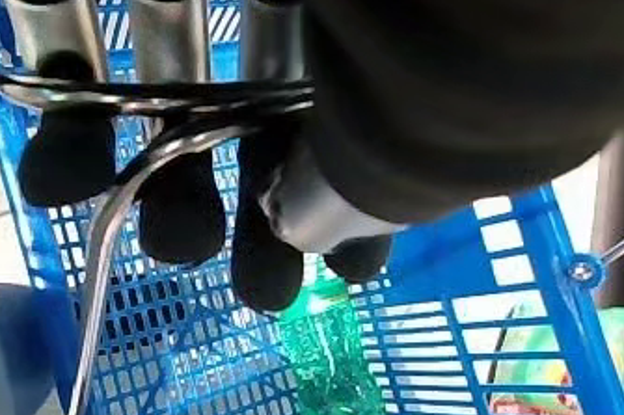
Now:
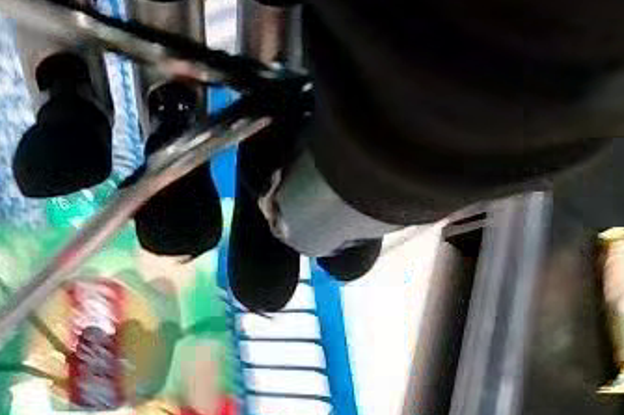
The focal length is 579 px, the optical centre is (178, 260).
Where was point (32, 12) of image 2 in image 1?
moved
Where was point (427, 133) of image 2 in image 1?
on the gripper
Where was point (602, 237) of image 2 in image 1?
out of view
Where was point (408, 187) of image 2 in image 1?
on the gripper
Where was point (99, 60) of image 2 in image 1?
on the gripper
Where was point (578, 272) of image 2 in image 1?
out of view
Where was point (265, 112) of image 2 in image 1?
on the gripper
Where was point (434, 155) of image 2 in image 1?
on the gripper
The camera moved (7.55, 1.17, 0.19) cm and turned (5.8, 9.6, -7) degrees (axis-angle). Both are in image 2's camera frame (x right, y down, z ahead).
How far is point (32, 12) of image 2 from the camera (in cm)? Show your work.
In image 1: it moved, so can't triangulate
Estimated depth ≈ 11.0 cm
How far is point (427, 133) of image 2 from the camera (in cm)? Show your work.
In image 1: it moves with the camera, so can't triangulate
Estimated depth ≈ 6.2 cm
